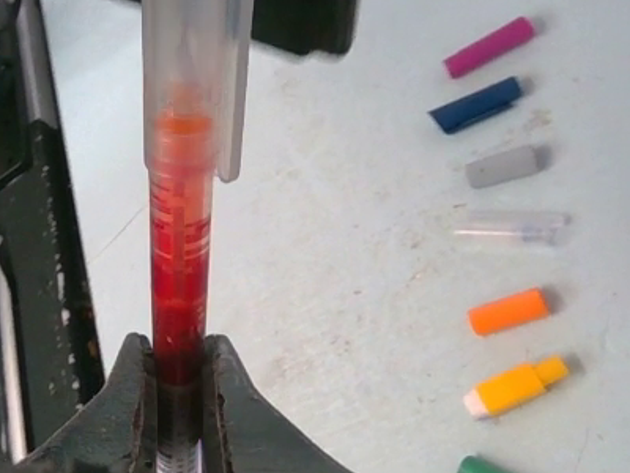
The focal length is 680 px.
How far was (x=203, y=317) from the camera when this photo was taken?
115mm

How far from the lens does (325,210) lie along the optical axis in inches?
14.57

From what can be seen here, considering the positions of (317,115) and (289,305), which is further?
(317,115)

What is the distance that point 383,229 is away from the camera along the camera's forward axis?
13.87 inches

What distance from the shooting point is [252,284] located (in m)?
0.371

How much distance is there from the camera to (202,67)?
0.087 meters

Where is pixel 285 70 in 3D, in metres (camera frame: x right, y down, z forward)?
(-0.019, -0.100, 0.418)

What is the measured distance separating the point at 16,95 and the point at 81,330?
0.222m

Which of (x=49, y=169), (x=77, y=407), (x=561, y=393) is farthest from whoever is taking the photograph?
(x=49, y=169)

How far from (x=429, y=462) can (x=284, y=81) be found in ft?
0.762

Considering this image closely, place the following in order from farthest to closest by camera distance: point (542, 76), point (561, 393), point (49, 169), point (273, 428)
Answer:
point (49, 169)
point (542, 76)
point (561, 393)
point (273, 428)

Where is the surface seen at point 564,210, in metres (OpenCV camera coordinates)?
(0.106, -0.011, 0.321)

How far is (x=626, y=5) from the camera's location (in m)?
0.346

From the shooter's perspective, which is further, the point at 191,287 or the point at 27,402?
the point at 27,402

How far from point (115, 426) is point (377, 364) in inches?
9.75

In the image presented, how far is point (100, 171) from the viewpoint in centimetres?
45.6

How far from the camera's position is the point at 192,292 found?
10.9 cm

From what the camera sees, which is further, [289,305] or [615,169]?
[289,305]

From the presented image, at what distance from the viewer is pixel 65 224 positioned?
1.496 ft

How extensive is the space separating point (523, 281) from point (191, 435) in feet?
0.734

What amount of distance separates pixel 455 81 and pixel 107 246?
0.747 feet

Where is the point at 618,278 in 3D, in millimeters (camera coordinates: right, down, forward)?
(121, 18, 302)
